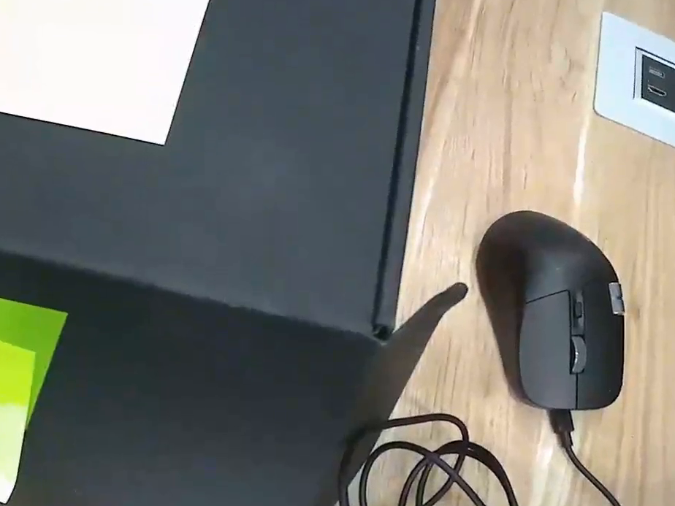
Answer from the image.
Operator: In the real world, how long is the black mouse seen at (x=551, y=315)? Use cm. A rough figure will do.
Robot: 12 cm.
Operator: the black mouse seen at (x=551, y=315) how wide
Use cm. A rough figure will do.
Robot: 7 cm.
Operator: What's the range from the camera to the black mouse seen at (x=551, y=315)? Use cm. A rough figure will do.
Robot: 36 cm.
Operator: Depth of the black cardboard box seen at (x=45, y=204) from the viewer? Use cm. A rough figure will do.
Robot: 20 cm.
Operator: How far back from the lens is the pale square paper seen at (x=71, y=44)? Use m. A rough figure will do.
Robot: 0.22 m.
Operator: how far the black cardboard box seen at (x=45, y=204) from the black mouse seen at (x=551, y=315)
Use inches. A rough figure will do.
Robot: 10 in.
